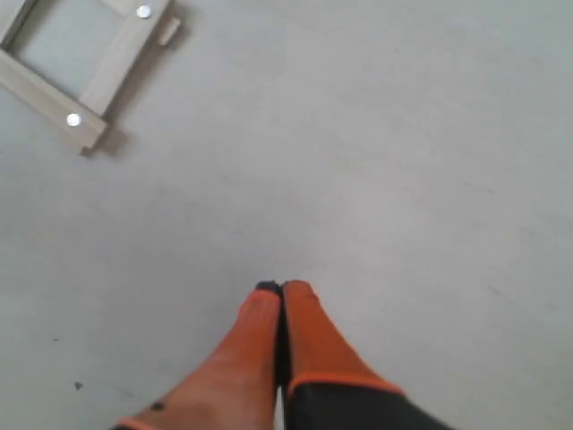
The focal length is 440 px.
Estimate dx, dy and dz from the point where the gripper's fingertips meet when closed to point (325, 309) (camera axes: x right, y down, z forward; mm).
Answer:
(25, 38, 153)

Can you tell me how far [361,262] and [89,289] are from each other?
16.9cm

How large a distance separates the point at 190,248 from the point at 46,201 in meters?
0.094

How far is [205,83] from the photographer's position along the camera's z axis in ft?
0.904

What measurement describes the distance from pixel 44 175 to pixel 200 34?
130 mm

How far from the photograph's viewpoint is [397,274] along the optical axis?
0.895 ft

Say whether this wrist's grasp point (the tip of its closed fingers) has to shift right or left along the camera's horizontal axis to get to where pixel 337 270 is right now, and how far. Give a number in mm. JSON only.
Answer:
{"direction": "right", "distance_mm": 33}

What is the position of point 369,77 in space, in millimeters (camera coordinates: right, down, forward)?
(52, -74, 275)

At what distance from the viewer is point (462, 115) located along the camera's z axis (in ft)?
0.898

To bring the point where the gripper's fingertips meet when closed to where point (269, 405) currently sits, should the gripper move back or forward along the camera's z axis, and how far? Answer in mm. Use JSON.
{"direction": "back", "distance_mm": 55}

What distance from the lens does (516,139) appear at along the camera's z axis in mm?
273

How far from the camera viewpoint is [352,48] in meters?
0.275

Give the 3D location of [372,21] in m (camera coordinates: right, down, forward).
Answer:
(0.054, -0.108, 0.275)

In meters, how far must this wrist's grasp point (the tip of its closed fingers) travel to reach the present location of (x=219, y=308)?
0.163

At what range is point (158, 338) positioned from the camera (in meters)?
0.273

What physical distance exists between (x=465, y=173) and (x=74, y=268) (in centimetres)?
24.8

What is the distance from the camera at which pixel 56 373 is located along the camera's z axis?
273 mm

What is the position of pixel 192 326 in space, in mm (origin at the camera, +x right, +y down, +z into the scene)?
(-57, 80, 274)

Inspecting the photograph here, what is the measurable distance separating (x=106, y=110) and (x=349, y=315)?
193 mm

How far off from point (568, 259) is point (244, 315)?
25.5cm

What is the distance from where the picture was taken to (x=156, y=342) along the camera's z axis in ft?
0.896

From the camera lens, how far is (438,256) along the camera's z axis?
0.895 ft
